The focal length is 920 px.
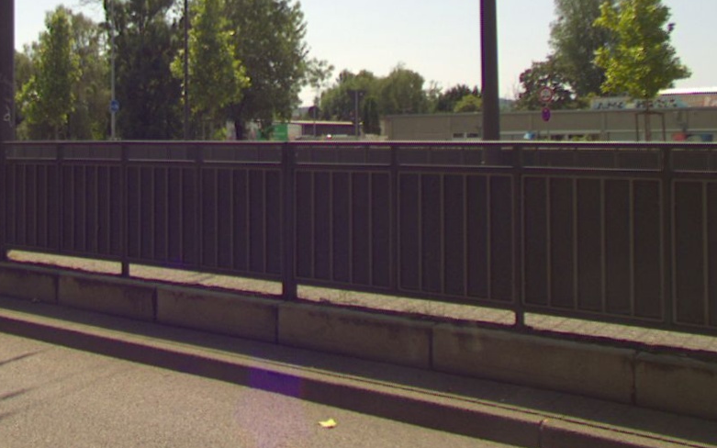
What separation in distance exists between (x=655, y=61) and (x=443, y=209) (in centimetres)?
2956

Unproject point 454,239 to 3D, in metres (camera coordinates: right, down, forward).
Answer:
(0.49, 0.07, 5.19)

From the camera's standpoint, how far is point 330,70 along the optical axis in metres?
75.2

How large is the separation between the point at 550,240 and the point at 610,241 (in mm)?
280

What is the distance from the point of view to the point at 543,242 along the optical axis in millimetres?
4953

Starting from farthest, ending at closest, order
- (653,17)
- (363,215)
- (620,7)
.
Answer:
(620,7)
(653,17)
(363,215)

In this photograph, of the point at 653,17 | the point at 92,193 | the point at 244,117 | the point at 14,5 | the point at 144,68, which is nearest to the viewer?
the point at 92,193

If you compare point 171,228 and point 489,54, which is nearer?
point 171,228

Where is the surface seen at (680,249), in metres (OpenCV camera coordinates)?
(1.45, 0.09, 4.72)

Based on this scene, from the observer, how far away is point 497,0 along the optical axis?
17.9 m

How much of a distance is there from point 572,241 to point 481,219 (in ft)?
1.48

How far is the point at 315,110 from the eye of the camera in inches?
1658

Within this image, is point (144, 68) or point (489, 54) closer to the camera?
point (489, 54)

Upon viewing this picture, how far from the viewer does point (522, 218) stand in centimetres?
506

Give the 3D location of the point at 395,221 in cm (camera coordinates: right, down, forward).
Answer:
(19, -2, 538)

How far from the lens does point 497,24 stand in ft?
58.7

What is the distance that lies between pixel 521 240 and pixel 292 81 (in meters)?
61.5

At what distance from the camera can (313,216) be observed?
563cm

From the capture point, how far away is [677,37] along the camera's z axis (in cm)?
3207

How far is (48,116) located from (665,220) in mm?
49257

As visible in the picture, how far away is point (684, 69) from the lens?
105 ft

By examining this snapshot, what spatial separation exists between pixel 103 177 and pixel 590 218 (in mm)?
3380

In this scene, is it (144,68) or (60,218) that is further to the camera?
(144,68)
